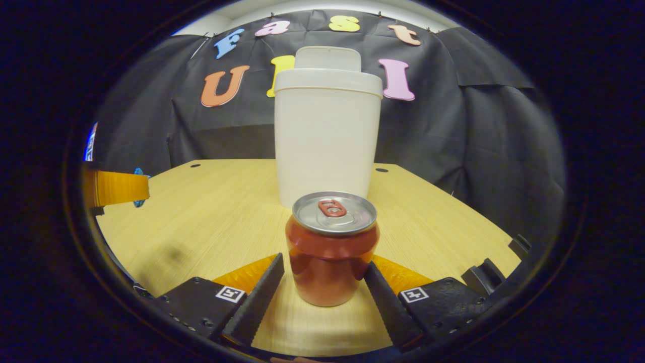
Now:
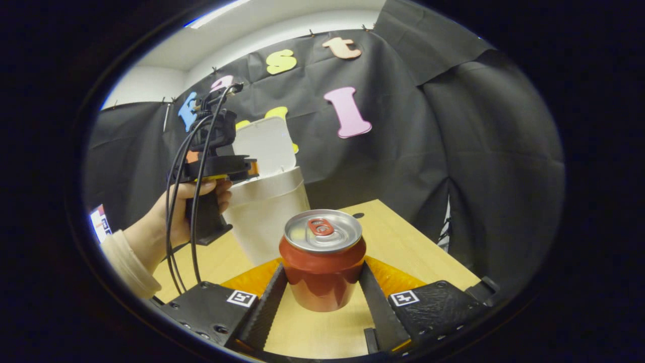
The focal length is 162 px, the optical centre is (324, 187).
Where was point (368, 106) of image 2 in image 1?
[414, 83]
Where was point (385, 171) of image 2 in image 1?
[412, 140]
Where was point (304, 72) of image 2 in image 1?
[364, 38]
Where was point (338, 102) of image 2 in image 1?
[391, 69]
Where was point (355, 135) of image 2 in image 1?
[398, 99]
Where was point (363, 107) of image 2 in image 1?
[410, 81]
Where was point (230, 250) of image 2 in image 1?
[230, 177]
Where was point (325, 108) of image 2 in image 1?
[376, 69]
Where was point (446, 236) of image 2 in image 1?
hidden
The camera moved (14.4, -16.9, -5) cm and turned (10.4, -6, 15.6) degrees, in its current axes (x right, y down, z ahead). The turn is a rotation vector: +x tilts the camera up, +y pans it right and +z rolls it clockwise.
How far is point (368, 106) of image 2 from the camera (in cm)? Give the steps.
In image 1: (414, 83)
Lens distortion: too large to triangulate
Depth by eye ~ 66.8 cm
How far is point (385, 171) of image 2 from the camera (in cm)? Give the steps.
In image 1: (412, 140)
Lens distortion: too large to triangulate
Depth by eye ~ 74.4 cm
